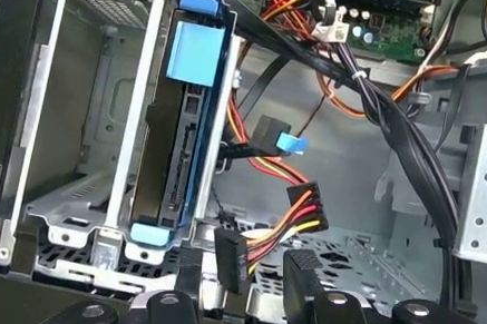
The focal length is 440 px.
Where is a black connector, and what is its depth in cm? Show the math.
Pixel: (231, 244)
Endpoints: (230, 231), (234, 292)
Span in the image = sqrt((234 - 230)**2 + (292 - 231)**2) = 61 px
Physical span ~ 2.6 cm
Depth = focal length * physical span / span in the image = 440 * 2.6 / 61 = 18.8 cm
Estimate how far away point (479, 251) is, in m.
0.19
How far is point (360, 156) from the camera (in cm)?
35.5
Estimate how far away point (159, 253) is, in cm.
19.6
